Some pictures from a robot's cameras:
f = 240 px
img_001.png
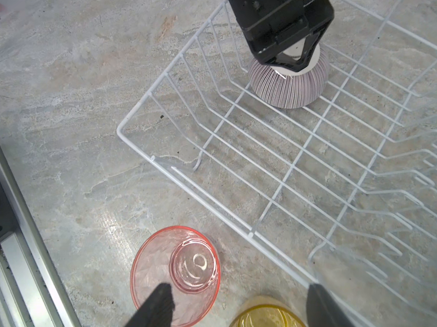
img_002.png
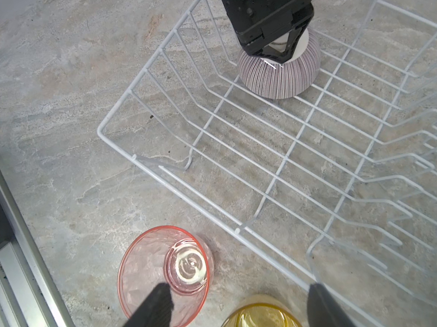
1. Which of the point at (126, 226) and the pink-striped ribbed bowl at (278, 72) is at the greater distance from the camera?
point at (126, 226)
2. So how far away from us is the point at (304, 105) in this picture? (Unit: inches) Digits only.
13.2
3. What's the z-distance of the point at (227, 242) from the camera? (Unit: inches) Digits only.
12.1
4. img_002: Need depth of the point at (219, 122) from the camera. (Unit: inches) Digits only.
13.7
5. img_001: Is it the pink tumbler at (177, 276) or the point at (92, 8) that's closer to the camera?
pink tumbler at (177, 276)
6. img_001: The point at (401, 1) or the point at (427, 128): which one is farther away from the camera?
point at (401, 1)
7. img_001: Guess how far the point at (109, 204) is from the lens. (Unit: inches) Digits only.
13.7
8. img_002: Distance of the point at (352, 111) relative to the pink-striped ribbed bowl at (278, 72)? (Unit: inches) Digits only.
4.9
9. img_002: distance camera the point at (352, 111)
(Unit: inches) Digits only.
12.6
